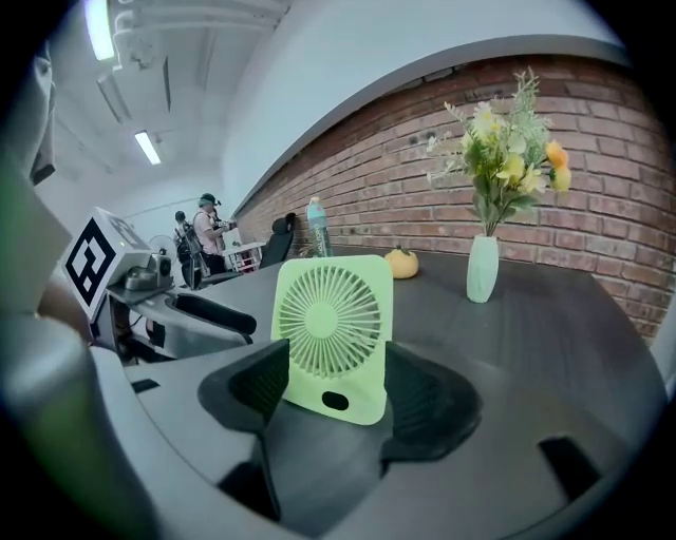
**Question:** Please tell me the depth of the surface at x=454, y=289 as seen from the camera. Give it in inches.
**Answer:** 12.1 in.

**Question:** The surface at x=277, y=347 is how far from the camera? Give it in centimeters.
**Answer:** 8.2 cm.

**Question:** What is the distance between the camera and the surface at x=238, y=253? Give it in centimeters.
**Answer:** 188.2 cm.

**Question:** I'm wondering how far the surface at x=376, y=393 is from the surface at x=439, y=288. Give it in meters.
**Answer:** 0.300 m.

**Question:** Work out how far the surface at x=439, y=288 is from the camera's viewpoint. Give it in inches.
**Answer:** 12.9 in.

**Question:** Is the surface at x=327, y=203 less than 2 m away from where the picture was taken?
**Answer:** Yes.

